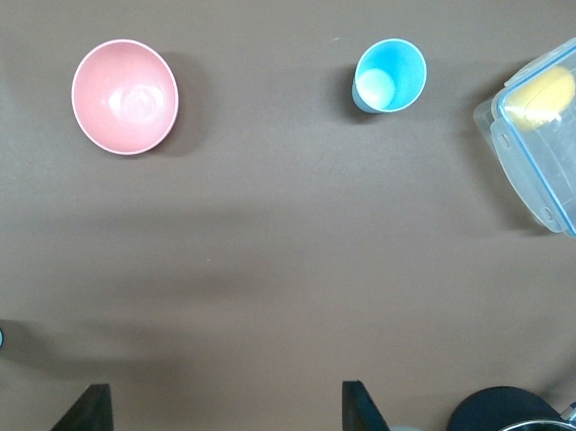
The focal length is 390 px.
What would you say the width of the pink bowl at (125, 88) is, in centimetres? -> 13.0 cm
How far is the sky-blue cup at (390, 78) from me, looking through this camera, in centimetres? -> 49.1 cm
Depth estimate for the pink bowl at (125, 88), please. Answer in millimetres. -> 508 mm
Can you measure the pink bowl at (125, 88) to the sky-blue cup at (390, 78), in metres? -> 0.340 m
